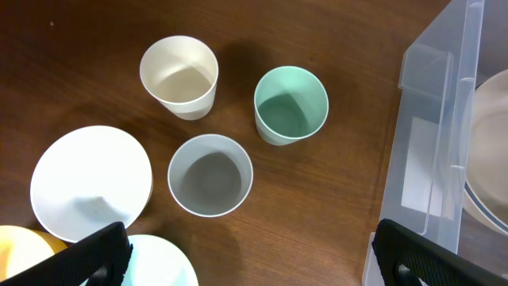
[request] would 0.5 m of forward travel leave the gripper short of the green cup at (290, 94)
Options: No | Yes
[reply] No
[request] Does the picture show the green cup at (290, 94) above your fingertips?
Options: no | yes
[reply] yes
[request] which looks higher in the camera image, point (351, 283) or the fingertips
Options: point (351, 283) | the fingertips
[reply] the fingertips
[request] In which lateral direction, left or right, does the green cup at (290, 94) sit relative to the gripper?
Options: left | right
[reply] right
